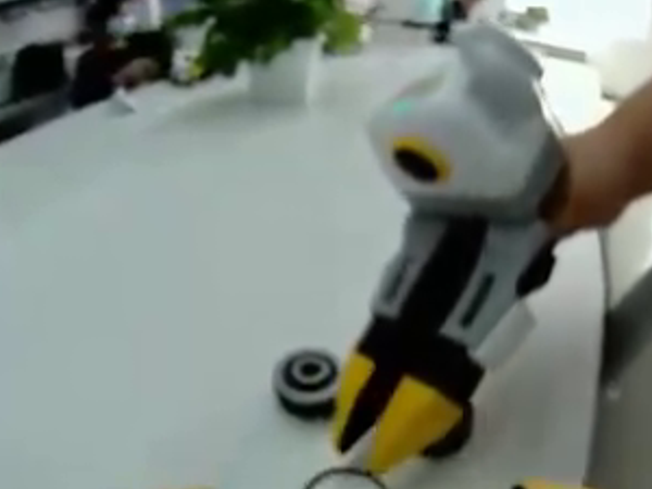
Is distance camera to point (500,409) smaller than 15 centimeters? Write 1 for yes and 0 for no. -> 0
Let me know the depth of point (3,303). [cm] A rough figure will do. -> about 35 centimeters
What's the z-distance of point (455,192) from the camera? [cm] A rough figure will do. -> about 19 centimeters
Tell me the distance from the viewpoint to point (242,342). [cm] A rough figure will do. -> about 30 centimeters
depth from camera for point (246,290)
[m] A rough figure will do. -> about 0.36 meters
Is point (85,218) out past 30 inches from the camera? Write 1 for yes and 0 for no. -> 0
